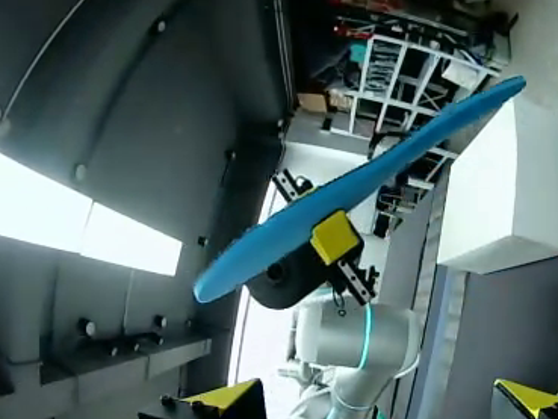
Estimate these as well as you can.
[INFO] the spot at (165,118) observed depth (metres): 3.38
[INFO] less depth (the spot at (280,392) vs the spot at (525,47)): spot at (525,47)
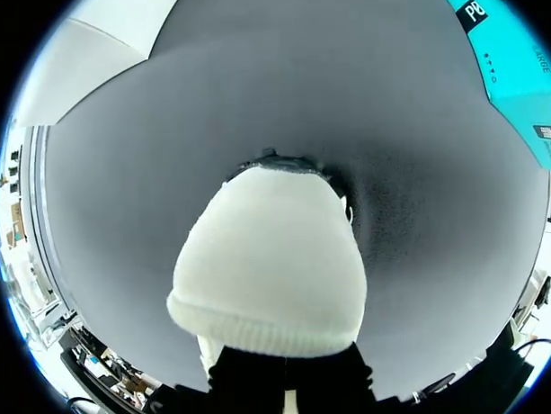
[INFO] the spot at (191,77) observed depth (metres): 0.13
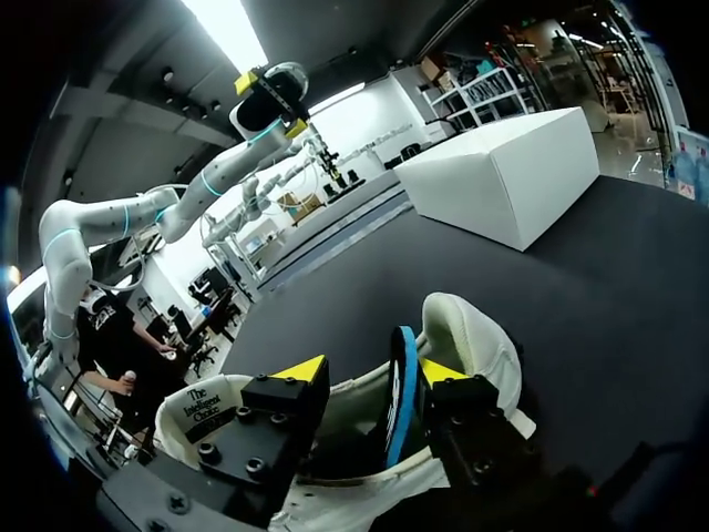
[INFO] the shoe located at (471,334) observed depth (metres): 0.10
